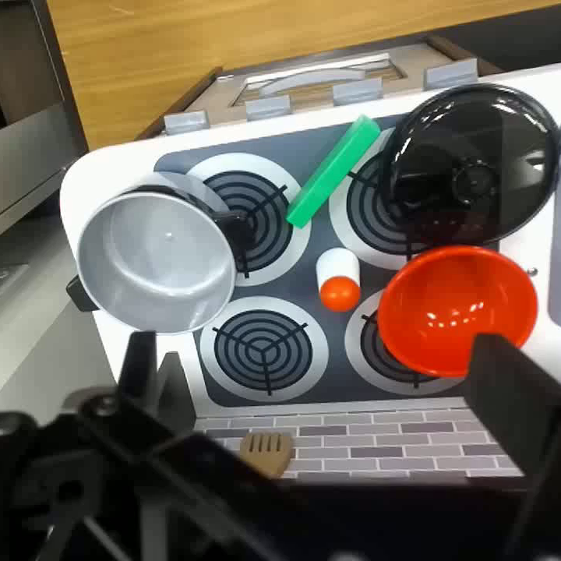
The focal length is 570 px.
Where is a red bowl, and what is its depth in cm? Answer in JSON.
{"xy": [460, 294], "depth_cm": 44.5}
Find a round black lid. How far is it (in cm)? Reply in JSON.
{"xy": [474, 149], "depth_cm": 40.6}
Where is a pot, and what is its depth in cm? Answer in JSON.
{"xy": [165, 238], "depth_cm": 49.9}
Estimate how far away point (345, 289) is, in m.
0.42
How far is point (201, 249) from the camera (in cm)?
48.9
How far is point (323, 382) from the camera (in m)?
0.54
